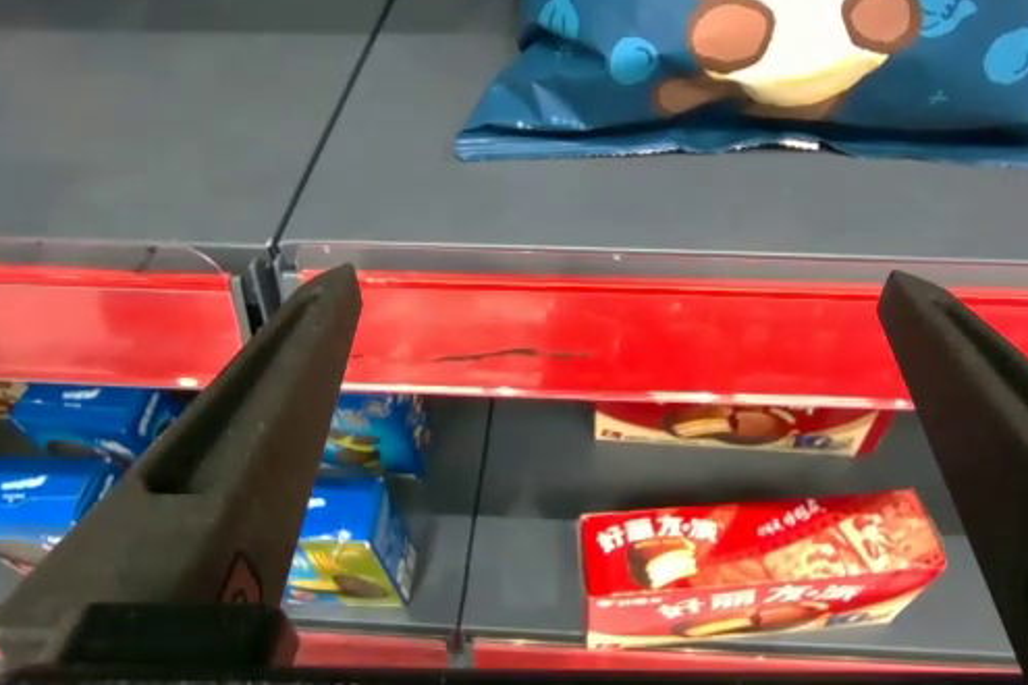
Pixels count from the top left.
Need to know how long the red carton is before moving on.
25 cm

Of the two, the red carton and the blue bear bag, which is closest to the camera?
The blue bear bag

How far is the blue bear bag away from the red carton?
37 cm

